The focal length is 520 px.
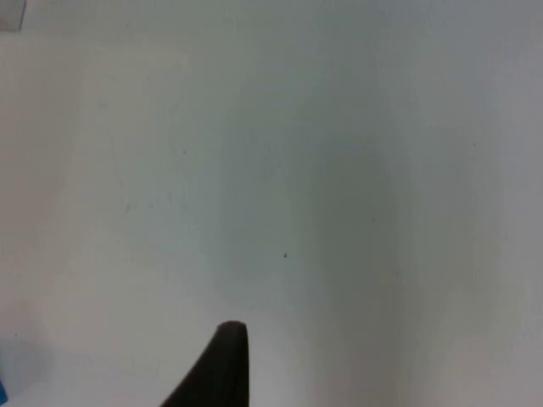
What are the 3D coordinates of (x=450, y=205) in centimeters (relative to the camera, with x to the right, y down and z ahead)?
(12.2, -0.9, 35.1)

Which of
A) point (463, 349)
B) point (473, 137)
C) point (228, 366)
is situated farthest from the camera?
point (473, 137)

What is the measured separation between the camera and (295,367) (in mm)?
334

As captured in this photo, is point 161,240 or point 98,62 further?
point 98,62

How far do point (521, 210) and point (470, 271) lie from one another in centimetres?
5.4

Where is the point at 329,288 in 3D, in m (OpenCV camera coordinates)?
(0.039, 0.047, 0.343)

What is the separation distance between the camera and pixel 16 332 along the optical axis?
34.6 centimetres

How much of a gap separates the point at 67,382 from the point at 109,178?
139 mm

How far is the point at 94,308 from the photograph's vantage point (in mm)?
347

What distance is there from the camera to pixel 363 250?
347 millimetres

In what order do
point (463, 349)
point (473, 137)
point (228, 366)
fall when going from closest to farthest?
1. point (228, 366)
2. point (463, 349)
3. point (473, 137)

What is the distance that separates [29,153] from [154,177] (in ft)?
0.30

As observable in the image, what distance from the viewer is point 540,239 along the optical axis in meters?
0.34

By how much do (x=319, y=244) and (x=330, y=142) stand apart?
0.07 meters

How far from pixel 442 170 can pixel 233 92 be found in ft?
0.51

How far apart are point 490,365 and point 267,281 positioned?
150 millimetres

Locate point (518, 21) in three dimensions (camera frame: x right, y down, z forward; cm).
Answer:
(17.9, -14.2, 37.6)

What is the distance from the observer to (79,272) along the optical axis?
352 mm

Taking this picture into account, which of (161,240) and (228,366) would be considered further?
(161,240)

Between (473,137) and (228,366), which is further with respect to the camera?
(473,137)

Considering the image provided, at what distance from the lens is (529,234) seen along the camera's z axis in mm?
345

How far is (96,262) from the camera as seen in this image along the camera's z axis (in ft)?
1.16

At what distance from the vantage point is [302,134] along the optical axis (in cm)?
36.6
